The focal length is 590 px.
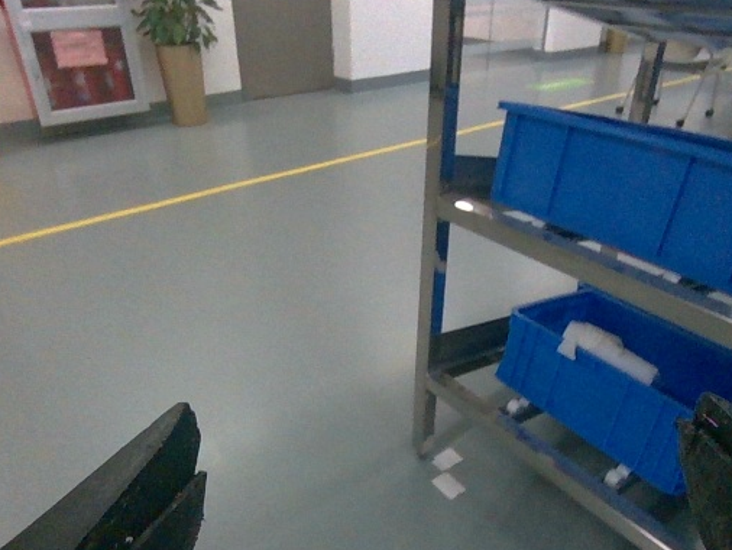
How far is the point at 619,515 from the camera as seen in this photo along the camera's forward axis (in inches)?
36.32

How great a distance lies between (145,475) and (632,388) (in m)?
1.044

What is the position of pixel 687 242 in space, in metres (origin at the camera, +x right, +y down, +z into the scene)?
(0.434, -0.044, 0.769)

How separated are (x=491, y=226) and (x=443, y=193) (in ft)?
0.408

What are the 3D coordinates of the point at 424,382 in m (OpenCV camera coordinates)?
(0.128, 0.237, 1.268)

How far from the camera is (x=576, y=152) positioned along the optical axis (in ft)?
2.889

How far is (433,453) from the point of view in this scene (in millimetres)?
1411

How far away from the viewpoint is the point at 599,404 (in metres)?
1.041

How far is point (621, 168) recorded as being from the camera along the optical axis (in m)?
0.828

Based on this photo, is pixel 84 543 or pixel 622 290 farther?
pixel 622 290

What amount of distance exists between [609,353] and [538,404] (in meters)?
0.190

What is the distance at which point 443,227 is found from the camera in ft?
3.577

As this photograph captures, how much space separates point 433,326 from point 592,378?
1.071ft

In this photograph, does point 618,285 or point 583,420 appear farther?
point 583,420

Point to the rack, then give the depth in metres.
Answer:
(439, 193), 1.047 metres

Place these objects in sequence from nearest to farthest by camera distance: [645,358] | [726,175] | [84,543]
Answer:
[84,543] < [726,175] < [645,358]

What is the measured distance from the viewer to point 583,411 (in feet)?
3.510

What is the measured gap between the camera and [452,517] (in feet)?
4.078
